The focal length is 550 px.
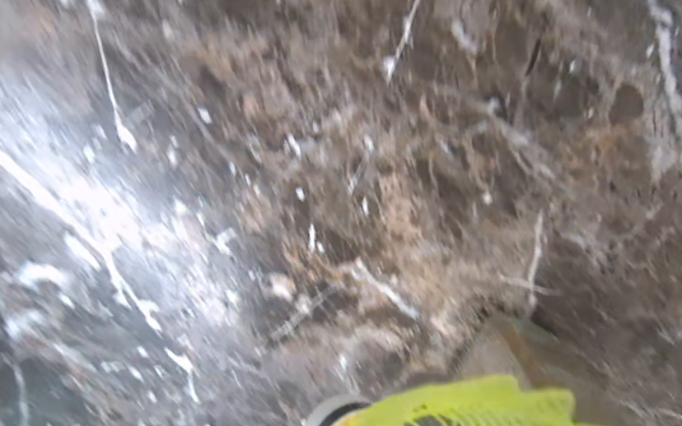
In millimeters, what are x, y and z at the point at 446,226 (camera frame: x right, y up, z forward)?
(49, -6, 259)

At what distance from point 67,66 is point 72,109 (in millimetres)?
16

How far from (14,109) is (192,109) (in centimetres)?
7.1

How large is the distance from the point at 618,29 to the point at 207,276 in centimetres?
20.5

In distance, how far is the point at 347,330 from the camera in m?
0.271

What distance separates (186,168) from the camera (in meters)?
0.235

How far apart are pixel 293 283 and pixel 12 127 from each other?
13.4 cm

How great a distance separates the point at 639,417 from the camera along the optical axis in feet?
1.020

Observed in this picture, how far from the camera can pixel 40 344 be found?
256 millimetres

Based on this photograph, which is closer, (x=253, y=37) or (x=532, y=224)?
(x=253, y=37)

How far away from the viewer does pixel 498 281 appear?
272 mm

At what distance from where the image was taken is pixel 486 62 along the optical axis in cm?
23.5

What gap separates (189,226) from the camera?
244 millimetres

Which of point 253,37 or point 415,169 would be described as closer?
point 253,37

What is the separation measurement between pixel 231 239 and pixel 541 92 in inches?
5.86

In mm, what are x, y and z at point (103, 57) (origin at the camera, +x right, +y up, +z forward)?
(-95, 58, 217)

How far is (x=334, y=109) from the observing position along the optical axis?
0.234m

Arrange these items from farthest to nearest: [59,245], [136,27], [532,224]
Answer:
[532,224] > [59,245] > [136,27]

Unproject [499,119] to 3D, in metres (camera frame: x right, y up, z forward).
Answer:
(0.069, 0.038, 0.244)

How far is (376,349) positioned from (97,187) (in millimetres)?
149

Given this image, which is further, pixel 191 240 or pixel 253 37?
pixel 191 240

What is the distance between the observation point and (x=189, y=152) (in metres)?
0.233

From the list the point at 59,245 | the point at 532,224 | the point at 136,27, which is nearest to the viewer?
the point at 136,27
